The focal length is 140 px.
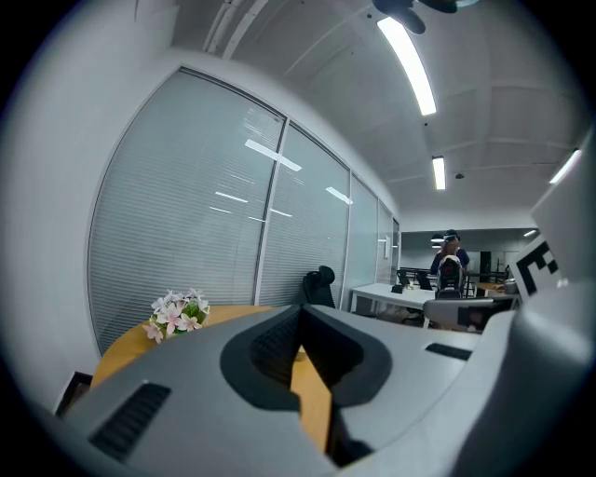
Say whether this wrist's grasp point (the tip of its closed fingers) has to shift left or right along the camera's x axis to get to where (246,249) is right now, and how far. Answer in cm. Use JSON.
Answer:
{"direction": "left", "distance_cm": 36.7}

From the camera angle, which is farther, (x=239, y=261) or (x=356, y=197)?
(x=356, y=197)

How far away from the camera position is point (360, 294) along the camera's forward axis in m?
1.615

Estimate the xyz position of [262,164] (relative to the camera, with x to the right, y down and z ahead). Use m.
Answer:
(-0.283, -0.563, 0.966)

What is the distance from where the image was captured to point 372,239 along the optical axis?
7.275 ft

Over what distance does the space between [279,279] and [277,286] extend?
6.1cm

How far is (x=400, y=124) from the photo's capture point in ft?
5.380

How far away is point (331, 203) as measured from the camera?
1.476m

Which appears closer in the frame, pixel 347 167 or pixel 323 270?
pixel 323 270

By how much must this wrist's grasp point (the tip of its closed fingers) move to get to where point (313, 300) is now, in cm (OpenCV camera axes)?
(8.9, 38.8, 85.2)

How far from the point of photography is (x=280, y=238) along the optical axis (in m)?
1.080

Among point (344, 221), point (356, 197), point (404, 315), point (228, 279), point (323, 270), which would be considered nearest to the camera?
point (228, 279)

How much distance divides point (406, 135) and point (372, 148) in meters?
0.693

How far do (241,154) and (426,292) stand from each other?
269.2cm

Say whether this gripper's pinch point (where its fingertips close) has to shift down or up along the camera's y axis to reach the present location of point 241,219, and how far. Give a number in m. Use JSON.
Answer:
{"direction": "up", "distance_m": 0.185}

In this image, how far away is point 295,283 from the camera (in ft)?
3.845

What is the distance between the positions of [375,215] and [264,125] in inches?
87.01

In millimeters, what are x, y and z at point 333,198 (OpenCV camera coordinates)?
(378, -449, 1508)

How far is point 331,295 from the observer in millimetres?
1278

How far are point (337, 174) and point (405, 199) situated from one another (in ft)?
11.367

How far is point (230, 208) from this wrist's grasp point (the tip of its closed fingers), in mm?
890

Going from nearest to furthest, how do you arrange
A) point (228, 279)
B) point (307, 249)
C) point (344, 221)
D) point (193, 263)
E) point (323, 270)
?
1. point (193, 263)
2. point (228, 279)
3. point (323, 270)
4. point (307, 249)
5. point (344, 221)

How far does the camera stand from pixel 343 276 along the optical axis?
162.6 cm

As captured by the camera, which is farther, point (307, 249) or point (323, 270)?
point (307, 249)

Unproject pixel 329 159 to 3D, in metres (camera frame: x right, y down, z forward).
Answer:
(0.339, -0.918, 1.480)

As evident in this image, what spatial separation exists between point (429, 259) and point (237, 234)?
4.867m

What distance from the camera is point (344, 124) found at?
1.753m
